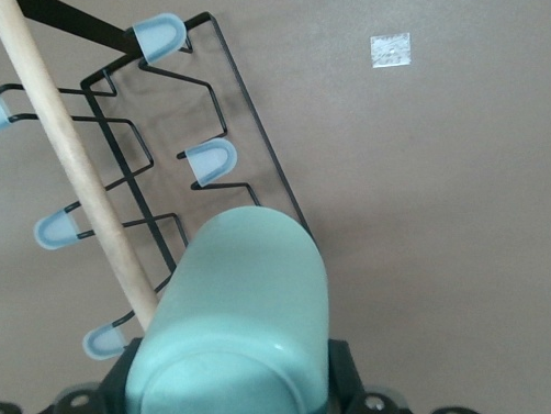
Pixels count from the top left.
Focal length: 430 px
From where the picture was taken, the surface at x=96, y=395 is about 12 centimetres away.
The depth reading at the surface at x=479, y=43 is 33 centimetres.
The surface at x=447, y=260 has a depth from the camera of 36 centimetres.
